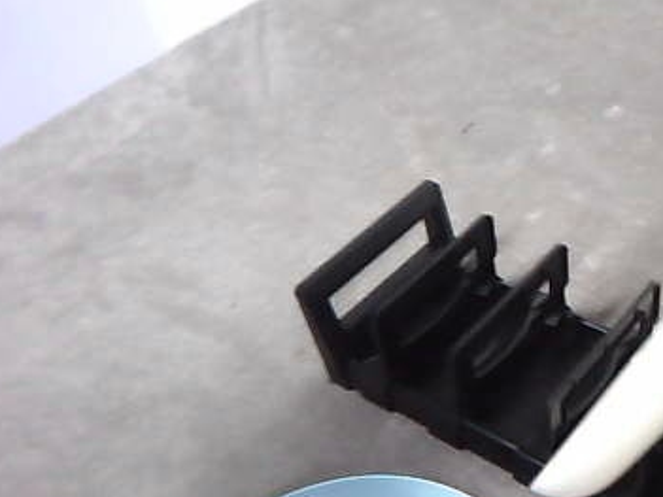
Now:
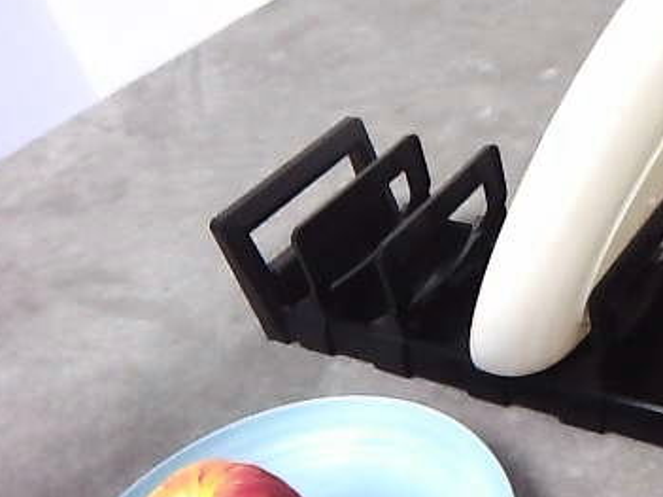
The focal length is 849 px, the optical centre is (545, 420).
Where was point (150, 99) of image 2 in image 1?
[214, 62]
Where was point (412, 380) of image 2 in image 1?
[462, 453]
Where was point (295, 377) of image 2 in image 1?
[355, 429]
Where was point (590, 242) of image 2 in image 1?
[653, 435]
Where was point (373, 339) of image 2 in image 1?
[431, 409]
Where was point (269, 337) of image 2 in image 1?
[331, 380]
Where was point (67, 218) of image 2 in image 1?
[133, 200]
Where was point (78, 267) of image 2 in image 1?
[147, 262]
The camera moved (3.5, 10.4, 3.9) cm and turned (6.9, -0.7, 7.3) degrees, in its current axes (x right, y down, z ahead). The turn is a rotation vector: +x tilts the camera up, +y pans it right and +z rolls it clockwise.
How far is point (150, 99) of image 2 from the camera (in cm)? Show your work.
Match in image 1: (214, 62)
Lens distortion: small
Without the rotation = (214, 62) rotated by (-6.9, 0.7, -7.3) degrees = (204, 220)
Shift in y = 220 − 99 = 121 px
Pixels from centre = 220 − 420 = -200 px
Depth = (focal length × move down − pixels from centre × move ahead) / shift = (849 × 10.4 − (-200) × 3.9) / 121 = (8829.6 − (-780)) / 121 = 9609.6 / 121 = 79.4 cm
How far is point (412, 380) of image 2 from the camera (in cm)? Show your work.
Match in image 1: (462, 453)
Lens distortion: small
Without the rotation = (462, 453) rotated by (-6.9, 0.7, -7.3) degrees = (483, 566)
Shift in y = 566 − 380 = 186 px
Pixels from centre = 566 − 420 = 146 px
Depth = (focal length × move down − pixels from centre × move ahead) / shift = (849 × 10.4 − 146 × 3.9) / 186 = (8829.6 − 569.4) / 186 = 8260.2 / 186 = 44.4 cm
